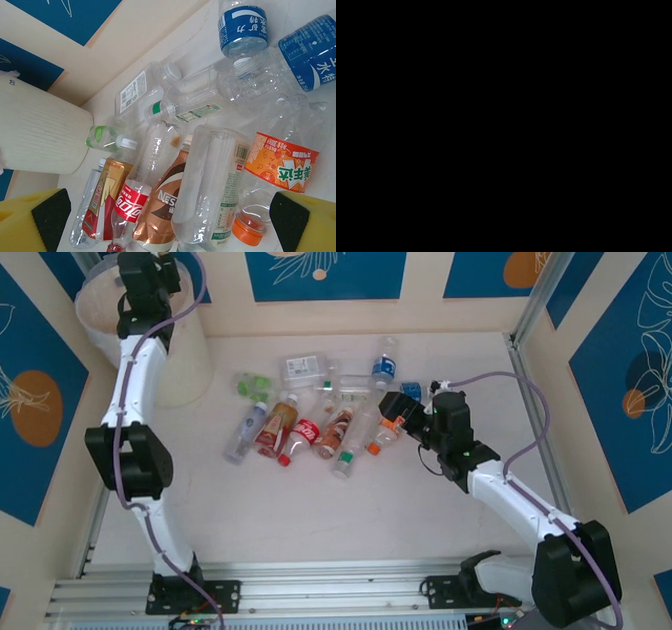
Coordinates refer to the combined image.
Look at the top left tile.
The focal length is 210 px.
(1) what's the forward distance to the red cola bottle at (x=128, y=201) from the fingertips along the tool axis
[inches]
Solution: 6.1 in
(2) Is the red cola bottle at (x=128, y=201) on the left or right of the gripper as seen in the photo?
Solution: left
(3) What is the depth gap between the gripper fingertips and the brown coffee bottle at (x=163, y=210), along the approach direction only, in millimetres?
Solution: 117 mm
